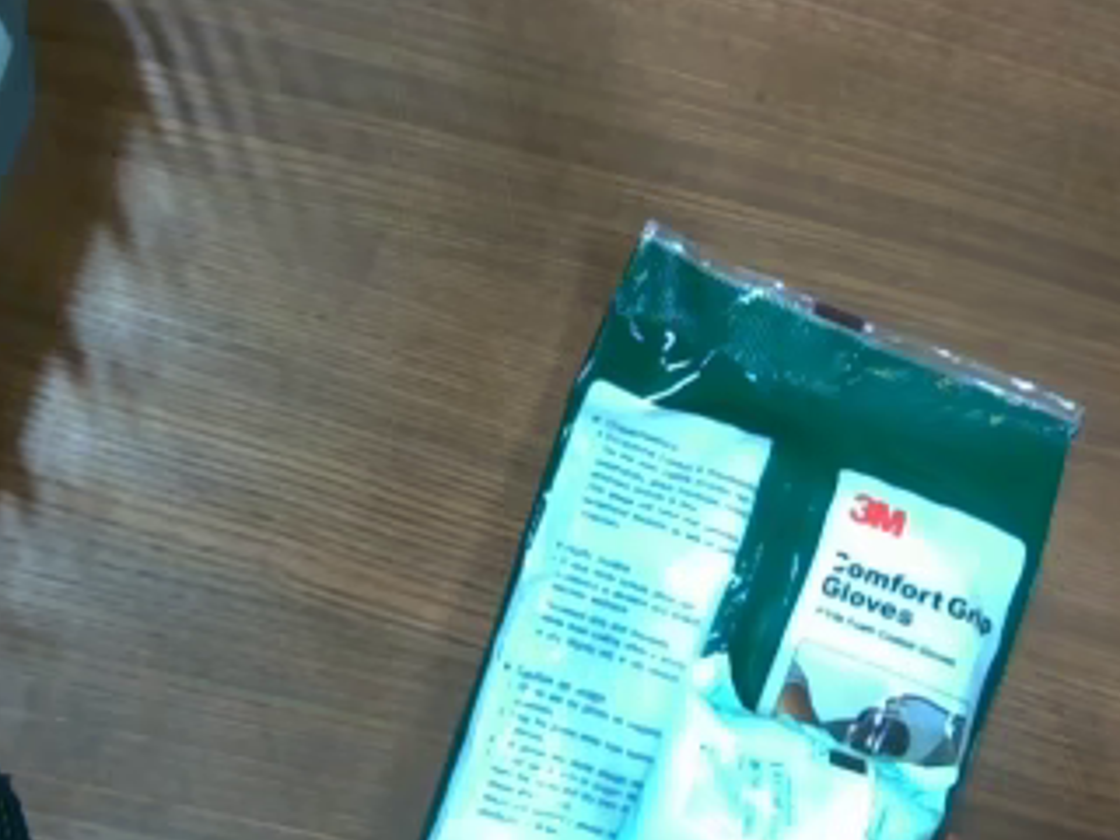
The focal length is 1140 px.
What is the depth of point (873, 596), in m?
0.30
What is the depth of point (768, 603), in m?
0.30
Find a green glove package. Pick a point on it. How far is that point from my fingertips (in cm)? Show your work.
Where the fingertips would meet: pixel (608, 817), depth ≈ 9.5 cm
Green glove package: pixel (799, 488), depth ≈ 30.3 cm
Ahead = object depth - fingertip depth = 30.3 - 9.5 = 20.8 cm
Right of the fingertips ≈ 4.9 cm
Down from the fingertips ≈ -1.4 cm
Straight-line distance = √(ahead² + right² + down²) = √(20.8² + 4.9² + (-1.4)²) = 21.4 cm
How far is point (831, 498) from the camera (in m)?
0.30
